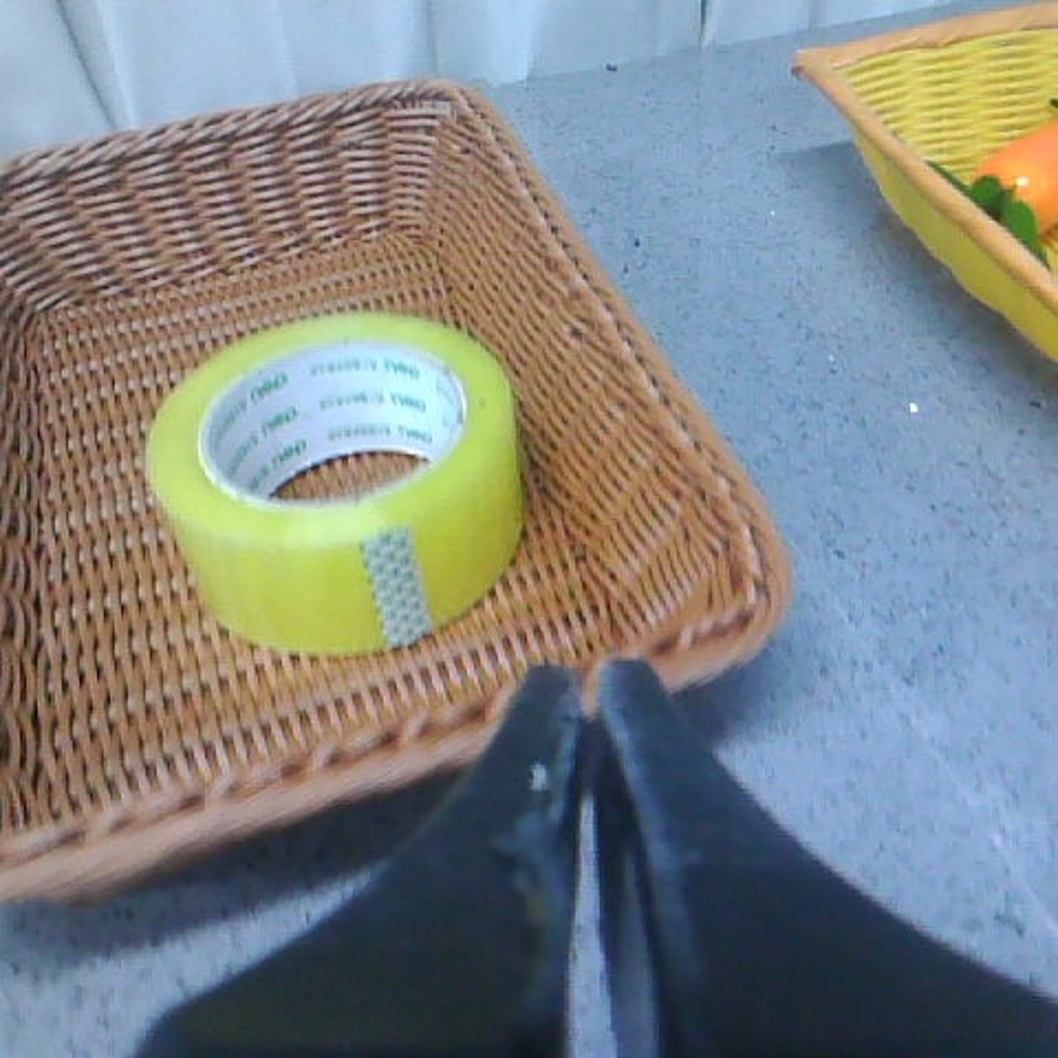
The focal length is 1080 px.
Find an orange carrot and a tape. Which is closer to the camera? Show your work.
Orange carrot: at (1050, 166), depth ≈ 46.6 cm
Tape: at (358, 574), depth ≈ 30.2 cm
Comparison: 30.2 < 46.6
Answer: tape
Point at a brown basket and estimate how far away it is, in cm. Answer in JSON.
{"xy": [80, 737], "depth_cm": 31.1}
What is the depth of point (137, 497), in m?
0.381
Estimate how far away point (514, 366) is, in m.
0.408
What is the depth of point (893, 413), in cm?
42.1
